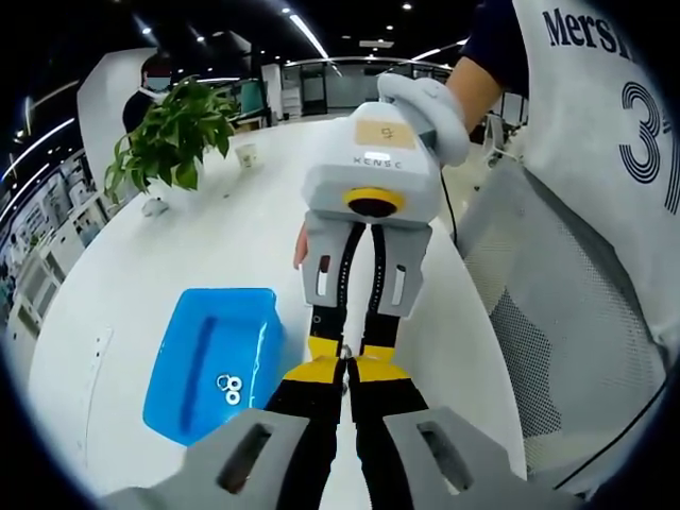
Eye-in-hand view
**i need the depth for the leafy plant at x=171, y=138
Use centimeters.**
I'd say 30.0 cm.

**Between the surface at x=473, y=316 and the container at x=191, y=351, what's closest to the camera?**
That's the container at x=191, y=351.

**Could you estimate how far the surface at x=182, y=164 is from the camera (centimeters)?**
37.9 cm from the camera.

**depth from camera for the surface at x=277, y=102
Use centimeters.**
It's 489.9 cm away.

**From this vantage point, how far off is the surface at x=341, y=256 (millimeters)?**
147 mm or so.

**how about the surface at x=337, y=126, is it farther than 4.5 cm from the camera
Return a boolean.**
True

